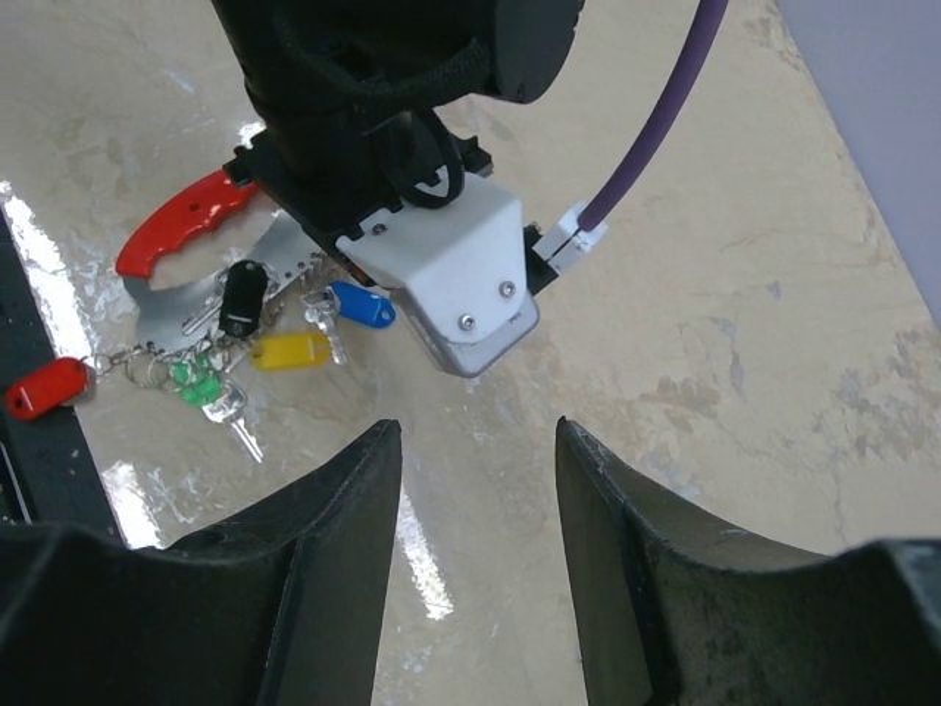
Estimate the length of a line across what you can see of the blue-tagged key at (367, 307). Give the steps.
Actual span ≈ 4.0 cm
Endpoints: (337, 296), (394, 318)
Apparent span = √((394 − 337)² + (318 − 296)²) = 61 px
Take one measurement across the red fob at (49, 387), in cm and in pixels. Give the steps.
Actual span ≈ 2.2 cm
Endpoints: (40, 369), (57, 404)
Apparent span = √((57 − 40)² + (404 − 369)²) = 39 px
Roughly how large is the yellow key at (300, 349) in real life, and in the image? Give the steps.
Actual span ≈ 4.8 cm
Endpoints: (250, 355), (329, 347)
Apparent span = √((329 − 250)² + (355 − 347)²) = 79 px
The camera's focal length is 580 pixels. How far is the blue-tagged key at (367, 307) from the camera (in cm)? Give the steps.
Distance from the camera = focal length × actual span ÷ apparent span = 580 × 4.0 ÷ 61 = 38.0 cm
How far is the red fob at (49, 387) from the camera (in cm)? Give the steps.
Distance from the camera = focal length × actual span ÷ apparent span = 580 × 2.2 ÷ 39 = 32.7 cm
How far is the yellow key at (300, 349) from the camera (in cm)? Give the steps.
Distance from the camera = focal length × actual span ÷ apparent span = 580 × 4.8 ÷ 79 = 35.2 cm
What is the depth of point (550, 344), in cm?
42.7
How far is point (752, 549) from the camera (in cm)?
6.6
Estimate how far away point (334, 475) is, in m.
0.102
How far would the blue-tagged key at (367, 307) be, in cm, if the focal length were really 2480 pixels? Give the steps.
Distance from the camera = focal length × actual span ÷ apparent span = 2480 × 4.0 ÷ 61 = 162.6 cm
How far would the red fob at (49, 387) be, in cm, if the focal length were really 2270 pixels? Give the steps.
Distance from the camera = focal length × actual span ÷ apparent span = 2270 × 2.2 ÷ 39 = 128.1 cm
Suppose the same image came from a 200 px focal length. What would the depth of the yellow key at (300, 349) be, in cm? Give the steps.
Distance from the camera = focal length × actual span ÷ apparent span = 200 × 4.8 ÷ 79 = 12.2 cm
